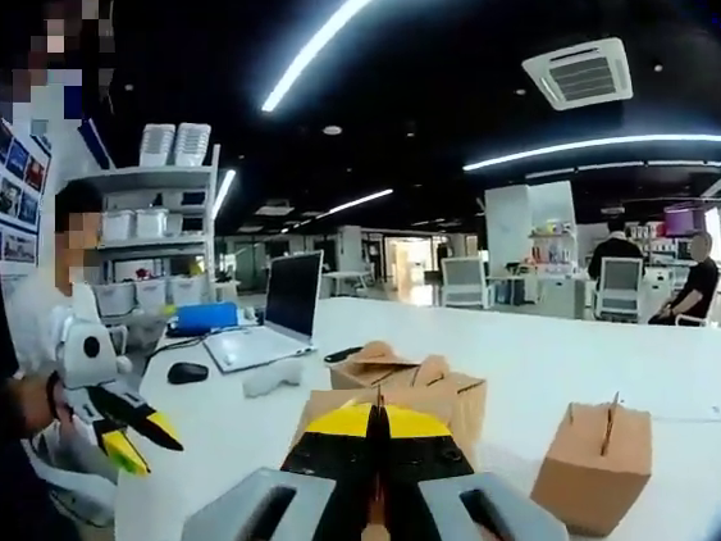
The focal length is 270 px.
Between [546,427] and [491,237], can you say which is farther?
[491,237]

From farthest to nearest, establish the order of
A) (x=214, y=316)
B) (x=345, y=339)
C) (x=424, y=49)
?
(x=424, y=49), (x=214, y=316), (x=345, y=339)

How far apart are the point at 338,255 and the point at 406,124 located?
2.986 m

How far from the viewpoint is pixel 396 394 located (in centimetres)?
15.7

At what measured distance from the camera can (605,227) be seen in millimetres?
3628

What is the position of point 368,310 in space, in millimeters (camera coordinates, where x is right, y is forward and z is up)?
(35, 1255, -189)

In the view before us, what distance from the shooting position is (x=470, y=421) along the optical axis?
0.823 feet

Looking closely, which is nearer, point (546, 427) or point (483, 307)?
point (546, 427)

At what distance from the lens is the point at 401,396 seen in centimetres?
15.4

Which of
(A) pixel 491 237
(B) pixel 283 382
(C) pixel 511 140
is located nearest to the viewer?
(B) pixel 283 382

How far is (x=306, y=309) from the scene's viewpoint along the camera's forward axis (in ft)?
2.320

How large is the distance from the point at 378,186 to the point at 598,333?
15.696 ft

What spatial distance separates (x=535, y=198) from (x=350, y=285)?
3724 mm

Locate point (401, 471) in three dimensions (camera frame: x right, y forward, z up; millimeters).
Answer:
(11, 60, -56)

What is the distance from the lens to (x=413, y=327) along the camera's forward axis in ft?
2.908

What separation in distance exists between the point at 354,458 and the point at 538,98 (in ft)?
10.170

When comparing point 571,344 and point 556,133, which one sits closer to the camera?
point 571,344

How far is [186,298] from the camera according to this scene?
1815 mm

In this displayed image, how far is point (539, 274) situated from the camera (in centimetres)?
275.1

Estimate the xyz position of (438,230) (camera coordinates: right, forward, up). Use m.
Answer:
(1.493, 5.002, 0.783)

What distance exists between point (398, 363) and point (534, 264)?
3529mm

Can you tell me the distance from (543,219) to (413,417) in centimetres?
422.2

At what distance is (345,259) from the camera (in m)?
5.252
